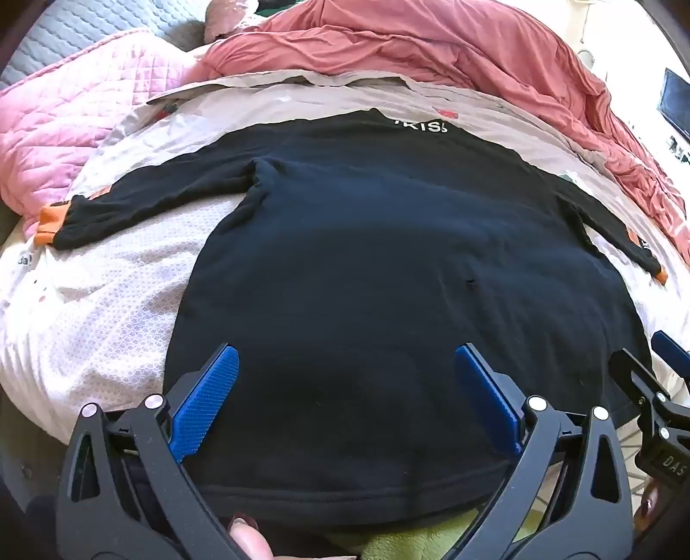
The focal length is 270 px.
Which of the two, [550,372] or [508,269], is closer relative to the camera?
[550,372]

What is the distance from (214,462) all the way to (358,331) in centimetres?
10.4

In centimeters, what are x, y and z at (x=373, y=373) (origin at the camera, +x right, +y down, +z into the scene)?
(1.5, 5.0, 12.8)

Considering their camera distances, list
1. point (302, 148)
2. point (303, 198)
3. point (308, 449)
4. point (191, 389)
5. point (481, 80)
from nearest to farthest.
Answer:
point (191, 389) < point (308, 449) < point (303, 198) < point (302, 148) < point (481, 80)

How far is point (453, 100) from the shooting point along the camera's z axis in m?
0.483

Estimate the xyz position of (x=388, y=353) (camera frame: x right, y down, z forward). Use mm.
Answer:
(23, 42, 135)

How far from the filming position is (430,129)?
34.8 centimetres

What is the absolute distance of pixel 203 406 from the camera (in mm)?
76

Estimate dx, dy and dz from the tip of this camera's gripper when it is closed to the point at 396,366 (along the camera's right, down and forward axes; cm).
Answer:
(2.7, 1.3, 0.1)

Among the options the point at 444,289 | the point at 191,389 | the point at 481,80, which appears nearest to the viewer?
the point at 191,389

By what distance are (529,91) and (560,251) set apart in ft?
1.908

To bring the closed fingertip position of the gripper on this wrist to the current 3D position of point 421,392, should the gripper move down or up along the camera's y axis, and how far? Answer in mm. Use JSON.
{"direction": "down", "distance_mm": 26}

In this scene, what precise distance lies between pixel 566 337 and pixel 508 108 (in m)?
0.609

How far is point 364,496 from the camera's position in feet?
0.290

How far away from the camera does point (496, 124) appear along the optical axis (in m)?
0.432

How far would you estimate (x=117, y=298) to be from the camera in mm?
144

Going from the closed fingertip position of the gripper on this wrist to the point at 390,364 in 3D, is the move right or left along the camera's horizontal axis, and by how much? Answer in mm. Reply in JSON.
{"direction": "right", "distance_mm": 24}

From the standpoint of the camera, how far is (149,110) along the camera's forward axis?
345mm

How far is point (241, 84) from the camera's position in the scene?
0.421 m

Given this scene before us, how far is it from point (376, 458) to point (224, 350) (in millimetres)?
85

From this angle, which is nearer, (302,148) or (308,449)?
(308,449)

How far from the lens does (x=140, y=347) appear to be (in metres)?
0.122

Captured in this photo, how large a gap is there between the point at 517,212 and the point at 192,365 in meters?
0.316

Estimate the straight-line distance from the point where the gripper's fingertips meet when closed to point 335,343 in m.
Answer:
0.007

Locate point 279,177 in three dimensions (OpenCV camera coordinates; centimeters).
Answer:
(-6.0, -9.0, 22.8)

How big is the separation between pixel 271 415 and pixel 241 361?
0.032m

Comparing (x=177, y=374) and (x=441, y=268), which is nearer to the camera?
(x=177, y=374)
